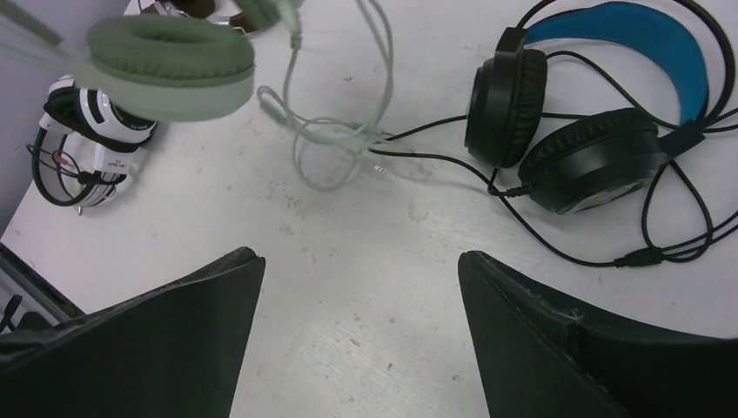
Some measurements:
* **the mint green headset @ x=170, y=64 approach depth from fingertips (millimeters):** 125
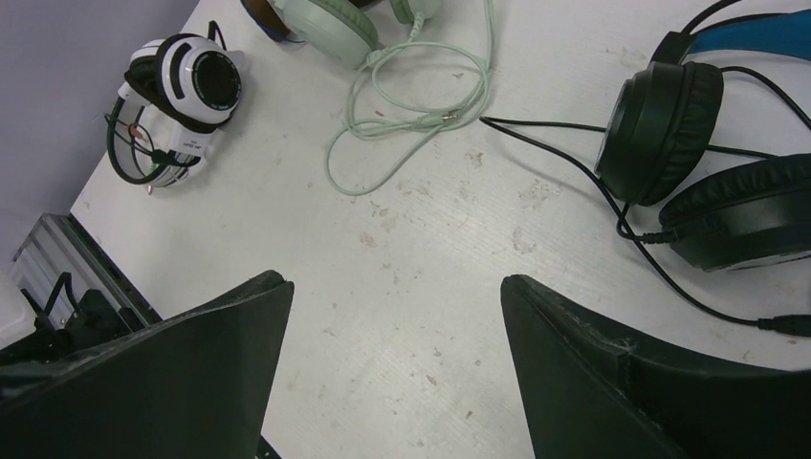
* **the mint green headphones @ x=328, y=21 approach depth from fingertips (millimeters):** 324
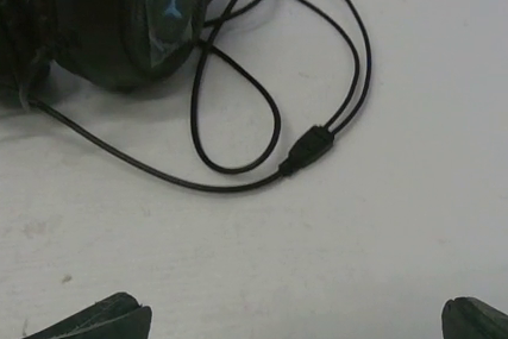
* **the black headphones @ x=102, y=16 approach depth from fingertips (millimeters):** 153
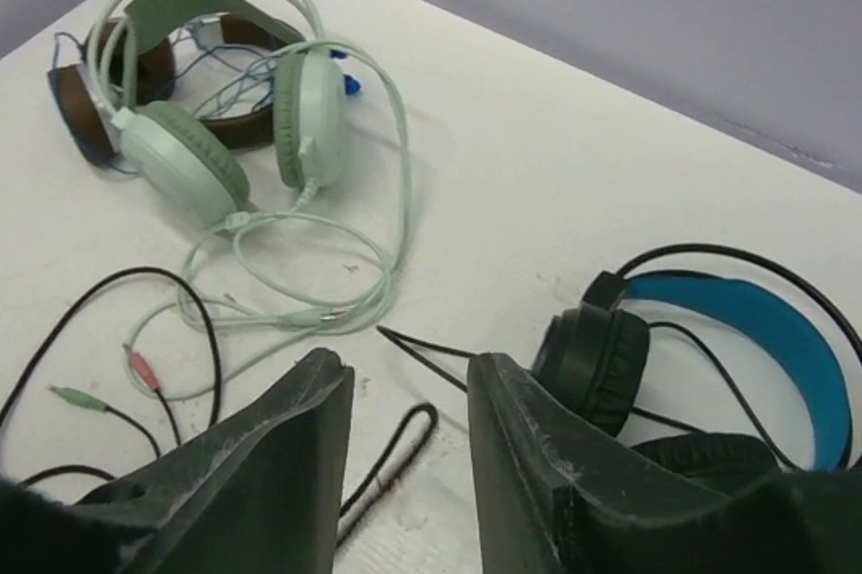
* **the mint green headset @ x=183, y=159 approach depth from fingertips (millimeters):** 289
